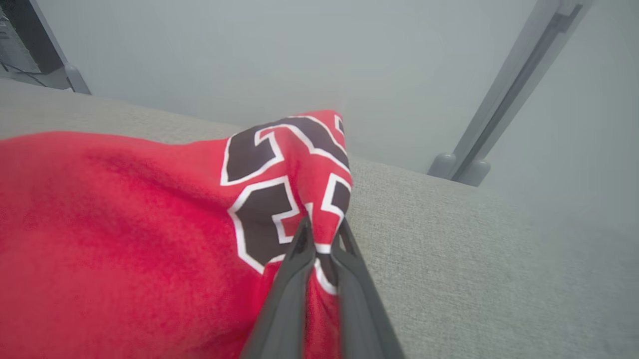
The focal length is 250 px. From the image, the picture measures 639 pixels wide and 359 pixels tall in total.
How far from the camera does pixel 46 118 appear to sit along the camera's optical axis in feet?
0.792

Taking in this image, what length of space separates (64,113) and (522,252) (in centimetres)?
45.1

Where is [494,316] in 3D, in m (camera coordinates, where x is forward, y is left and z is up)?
(0.135, -0.097, -0.065)

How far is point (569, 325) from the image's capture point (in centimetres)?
13.8

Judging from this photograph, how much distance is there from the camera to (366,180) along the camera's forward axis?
0.725 feet

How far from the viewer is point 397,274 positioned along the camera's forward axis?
14.8 centimetres

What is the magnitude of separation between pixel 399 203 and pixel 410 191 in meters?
0.023

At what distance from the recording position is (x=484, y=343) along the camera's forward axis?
12.6cm

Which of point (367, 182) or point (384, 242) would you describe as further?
point (367, 182)

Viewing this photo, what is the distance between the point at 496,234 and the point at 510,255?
0.020 meters

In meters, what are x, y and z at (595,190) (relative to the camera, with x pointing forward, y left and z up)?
(0.420, -0.496, 0.017)

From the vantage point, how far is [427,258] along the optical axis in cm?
16.2

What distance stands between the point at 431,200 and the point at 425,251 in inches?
2.38

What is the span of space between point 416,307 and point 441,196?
0.388ft

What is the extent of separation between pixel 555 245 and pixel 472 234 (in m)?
0.074

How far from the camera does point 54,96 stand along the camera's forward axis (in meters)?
0.285

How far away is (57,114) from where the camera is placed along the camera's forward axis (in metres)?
0.250

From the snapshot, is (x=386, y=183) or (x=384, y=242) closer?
(x=384, y=242)

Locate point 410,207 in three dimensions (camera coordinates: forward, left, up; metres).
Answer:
(0.199, -0.073, -0.006)

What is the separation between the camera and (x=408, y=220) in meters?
0.187
